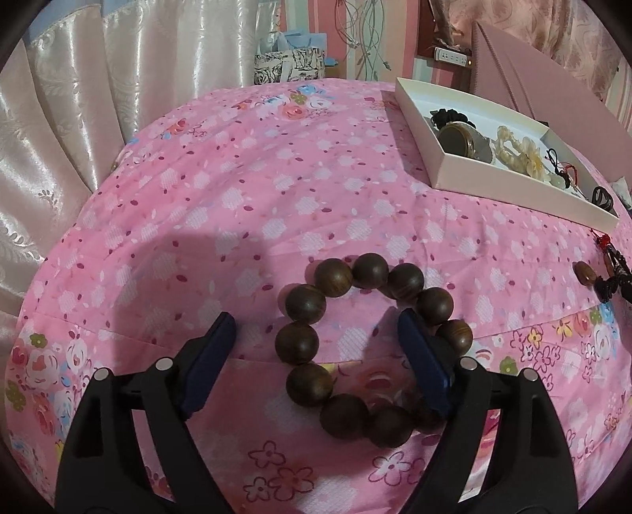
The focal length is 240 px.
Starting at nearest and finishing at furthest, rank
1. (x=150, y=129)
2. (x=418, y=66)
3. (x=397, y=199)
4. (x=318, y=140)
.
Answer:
(x=397, y=199), (x=318, y=140), (x=150, y=129), (x=418, y=66)

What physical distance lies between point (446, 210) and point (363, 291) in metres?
0.094

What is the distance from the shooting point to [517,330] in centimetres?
10.1

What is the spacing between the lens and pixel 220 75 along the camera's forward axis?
38.3cm

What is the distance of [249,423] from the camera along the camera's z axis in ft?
0.276

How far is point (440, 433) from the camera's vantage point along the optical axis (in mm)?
74

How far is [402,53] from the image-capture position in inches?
27.55

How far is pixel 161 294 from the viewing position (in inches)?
4.69

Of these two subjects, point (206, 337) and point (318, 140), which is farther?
point (318, 140)

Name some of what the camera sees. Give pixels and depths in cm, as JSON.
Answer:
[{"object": "white box", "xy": [454, 170], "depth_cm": 15.4}]

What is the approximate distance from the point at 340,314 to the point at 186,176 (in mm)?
159

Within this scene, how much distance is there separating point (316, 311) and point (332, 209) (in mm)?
74

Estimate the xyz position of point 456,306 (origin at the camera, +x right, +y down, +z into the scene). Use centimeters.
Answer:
(7.7, 2.9, 11.5)

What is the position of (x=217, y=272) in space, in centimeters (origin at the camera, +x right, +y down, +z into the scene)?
(-5.6, 1.1, 13.1)

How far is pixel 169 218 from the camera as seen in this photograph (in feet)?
0.497

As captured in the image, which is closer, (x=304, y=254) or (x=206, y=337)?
(x=206, y=337)

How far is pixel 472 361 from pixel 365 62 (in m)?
1.082

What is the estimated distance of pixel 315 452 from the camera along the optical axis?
7.6cm
